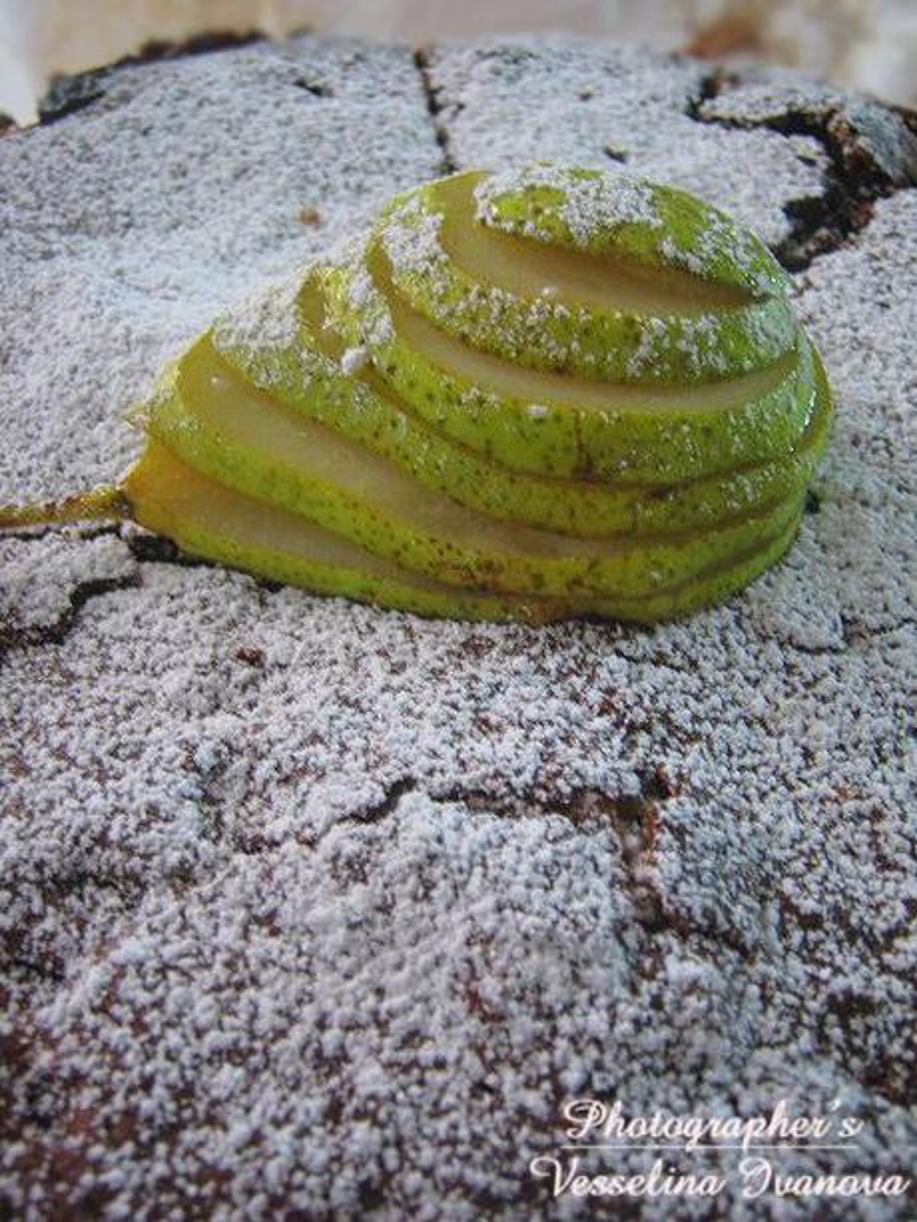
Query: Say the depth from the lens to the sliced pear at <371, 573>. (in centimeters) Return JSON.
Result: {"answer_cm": 19.6}
